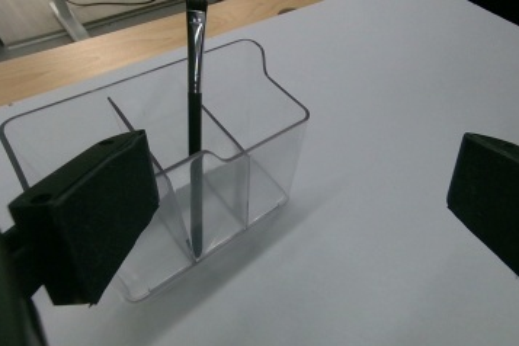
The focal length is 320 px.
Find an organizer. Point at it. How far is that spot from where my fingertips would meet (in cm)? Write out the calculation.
Where the fingertips would meet: at (298, 160), depth ≈ 10.8 cm
Organizer: at (253, 117), depth ≈ 21.8 cm
Ahead = object depth − fingertip depth = 21.8 − 10.8 = 11.0 cm
Right of the fingertips ≈ -2.6 cm
Down from the fingertips ≈ -3.5 cm
Total distance = √(ahead² + right² + down²) = √(11.0² + (-2.6)² + (-3.5)²) = 11.8 cm
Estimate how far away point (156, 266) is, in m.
0.179
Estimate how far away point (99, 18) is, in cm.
146.4
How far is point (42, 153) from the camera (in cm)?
14.1
